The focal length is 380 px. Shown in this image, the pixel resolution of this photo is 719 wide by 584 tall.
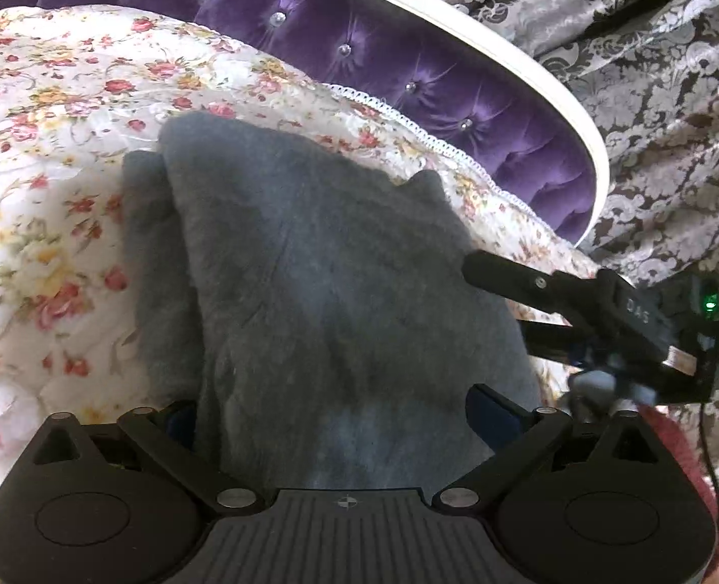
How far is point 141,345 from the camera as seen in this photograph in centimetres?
12.2

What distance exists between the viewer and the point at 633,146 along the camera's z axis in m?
0.516

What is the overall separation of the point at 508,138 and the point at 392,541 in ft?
1.734

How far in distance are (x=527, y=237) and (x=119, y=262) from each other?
1.512ft

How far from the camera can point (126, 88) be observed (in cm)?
19.3

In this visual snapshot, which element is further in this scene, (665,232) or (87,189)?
(665,232)

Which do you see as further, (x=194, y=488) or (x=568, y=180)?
(x=568, y=180)

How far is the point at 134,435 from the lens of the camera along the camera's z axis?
74mm

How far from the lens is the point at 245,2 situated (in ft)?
1.005

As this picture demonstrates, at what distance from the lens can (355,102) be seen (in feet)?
1.227

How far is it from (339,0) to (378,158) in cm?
21.4

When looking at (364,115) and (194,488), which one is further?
(364,115)

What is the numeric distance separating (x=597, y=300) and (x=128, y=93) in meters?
0.289

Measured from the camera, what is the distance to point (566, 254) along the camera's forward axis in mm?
536

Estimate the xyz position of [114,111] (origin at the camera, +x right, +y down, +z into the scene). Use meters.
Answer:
(-0.149, -0.112, 0.175)

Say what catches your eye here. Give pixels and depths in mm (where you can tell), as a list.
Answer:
- floral cover (38, 130)
- purple tufted sofa (402, 75): 398 mm

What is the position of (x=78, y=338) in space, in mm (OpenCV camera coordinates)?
(-101, 16, 108)

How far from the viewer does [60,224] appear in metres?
0.122
